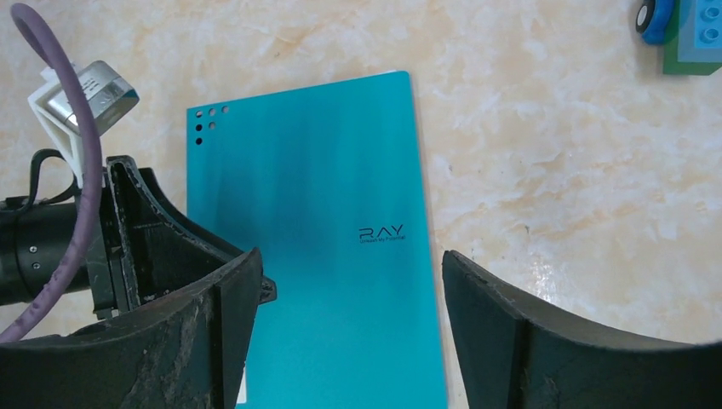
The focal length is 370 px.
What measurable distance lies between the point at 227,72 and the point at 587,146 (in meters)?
0.368

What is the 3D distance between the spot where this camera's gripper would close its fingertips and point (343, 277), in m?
0.194

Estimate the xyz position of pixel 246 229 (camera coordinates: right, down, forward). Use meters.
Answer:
(-0.115, 0.023, 0.368)

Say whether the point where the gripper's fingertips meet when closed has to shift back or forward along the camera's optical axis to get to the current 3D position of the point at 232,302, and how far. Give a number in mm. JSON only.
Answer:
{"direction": "back", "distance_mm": 36}

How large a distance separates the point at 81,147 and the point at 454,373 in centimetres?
31.1

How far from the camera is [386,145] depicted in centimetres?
34.9

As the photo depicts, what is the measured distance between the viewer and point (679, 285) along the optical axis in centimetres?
28.3

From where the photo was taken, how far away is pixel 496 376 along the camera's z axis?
92 mm

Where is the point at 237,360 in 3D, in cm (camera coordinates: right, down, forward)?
(-4.0, 4.9, 11.8)

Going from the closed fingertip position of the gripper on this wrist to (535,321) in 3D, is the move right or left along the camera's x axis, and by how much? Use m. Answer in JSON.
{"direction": "right", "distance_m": 0.041}

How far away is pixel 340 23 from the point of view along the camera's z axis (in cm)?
38.5

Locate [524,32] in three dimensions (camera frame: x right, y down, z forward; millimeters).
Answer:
(152, -162, 339)

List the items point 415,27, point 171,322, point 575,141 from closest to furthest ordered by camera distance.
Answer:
point 171,322 → point 575,141 → point 415,27

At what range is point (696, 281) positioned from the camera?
28.1 centimetres

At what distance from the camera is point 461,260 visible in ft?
0.427

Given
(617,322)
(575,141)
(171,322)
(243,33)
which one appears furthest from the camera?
(243,33)

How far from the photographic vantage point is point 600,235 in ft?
0.986

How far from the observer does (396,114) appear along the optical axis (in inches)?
13.84

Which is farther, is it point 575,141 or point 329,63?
point 329,63

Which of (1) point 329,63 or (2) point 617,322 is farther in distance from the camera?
(1) point 329,63

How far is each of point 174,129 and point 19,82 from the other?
260mm

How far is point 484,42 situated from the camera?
0.347 meters

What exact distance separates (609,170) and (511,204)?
8.4cm

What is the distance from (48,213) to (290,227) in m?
0.185

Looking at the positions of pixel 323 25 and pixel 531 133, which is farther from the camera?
pixel 323 25

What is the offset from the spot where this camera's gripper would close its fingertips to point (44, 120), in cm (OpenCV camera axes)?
(-17.0, -6.8, 5.1)

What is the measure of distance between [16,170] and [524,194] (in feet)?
1.938
